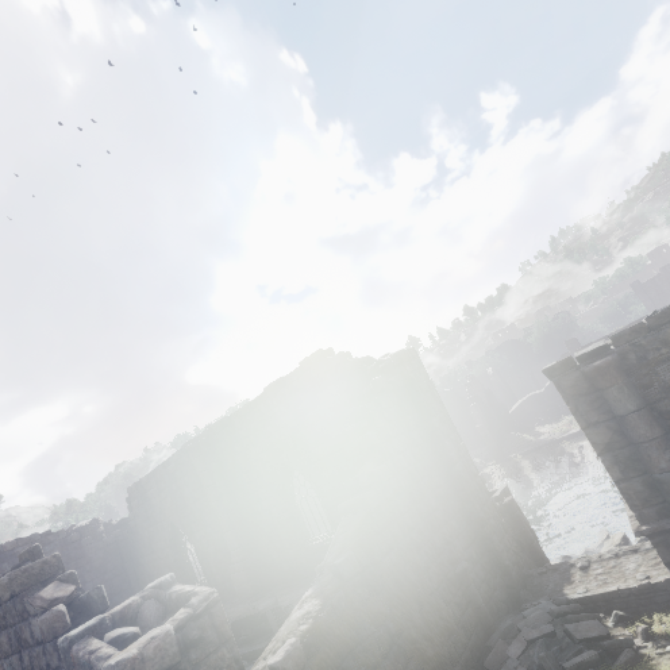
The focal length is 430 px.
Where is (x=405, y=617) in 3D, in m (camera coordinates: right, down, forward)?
(1.35, 5.48, 7.89)

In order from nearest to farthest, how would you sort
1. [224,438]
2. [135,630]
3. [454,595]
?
[135,630]
[454,595]
[224,438]

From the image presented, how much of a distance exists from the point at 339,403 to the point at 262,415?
3.61 meters

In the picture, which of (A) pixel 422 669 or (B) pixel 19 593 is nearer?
(B) pixel 19 593

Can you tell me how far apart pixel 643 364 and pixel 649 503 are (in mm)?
2865

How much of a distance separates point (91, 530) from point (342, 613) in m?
24.0

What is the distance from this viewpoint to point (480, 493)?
12244mm

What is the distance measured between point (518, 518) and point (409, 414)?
5.34 metres

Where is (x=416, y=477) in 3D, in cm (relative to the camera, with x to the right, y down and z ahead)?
(207, 373, 1085)

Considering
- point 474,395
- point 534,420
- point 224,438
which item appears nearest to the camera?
point 224,438

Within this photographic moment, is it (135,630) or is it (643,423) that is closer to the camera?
(135,630)

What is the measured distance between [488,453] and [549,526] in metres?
17.6

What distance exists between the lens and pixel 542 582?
11.1 m

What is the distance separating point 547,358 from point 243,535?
68.6 metres

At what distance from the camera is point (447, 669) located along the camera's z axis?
785 cm

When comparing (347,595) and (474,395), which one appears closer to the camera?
(347,595)

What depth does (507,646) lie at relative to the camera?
28.6ft

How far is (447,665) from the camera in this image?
792 centimetres

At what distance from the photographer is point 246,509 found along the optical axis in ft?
56.0

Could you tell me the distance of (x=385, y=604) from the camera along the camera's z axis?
7.73 metres

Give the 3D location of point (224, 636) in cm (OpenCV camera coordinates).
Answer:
(-135, 373, 494)

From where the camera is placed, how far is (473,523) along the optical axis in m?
11.7

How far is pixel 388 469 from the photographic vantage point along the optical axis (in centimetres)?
1007
